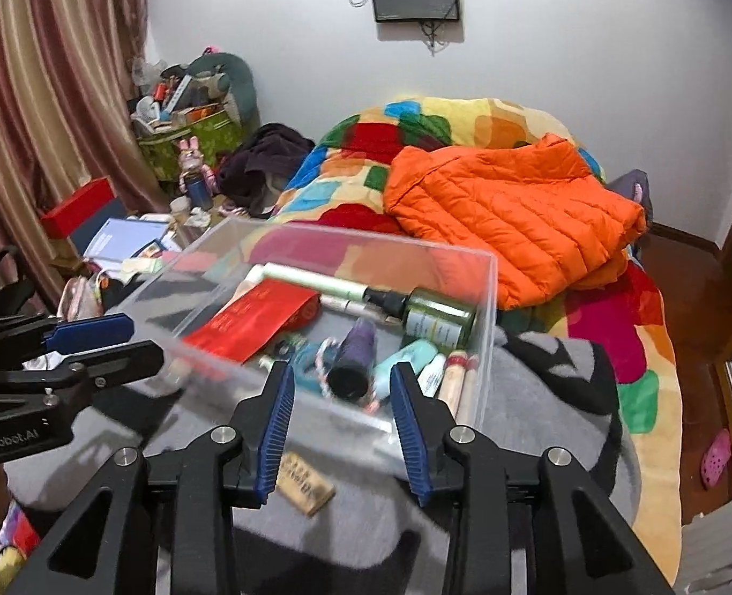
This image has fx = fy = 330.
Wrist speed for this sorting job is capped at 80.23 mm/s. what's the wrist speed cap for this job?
The wrist speed cap is 80.23 mm/s.

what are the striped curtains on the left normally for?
Covering a window and blocking light.

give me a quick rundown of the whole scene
A clear plastic box of small bottles, tubes and a red packet sits on a grey and black blanket in a bedroom. Behind it are a colorful patterned cover and a bright orange quilted item, with a cluttered area and curtains on the left. Black gripper jaws with blue pads show in the foreground.

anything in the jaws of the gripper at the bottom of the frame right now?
No, its jaws are open with nothing gripped between them.

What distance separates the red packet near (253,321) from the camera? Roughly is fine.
24 centimetres

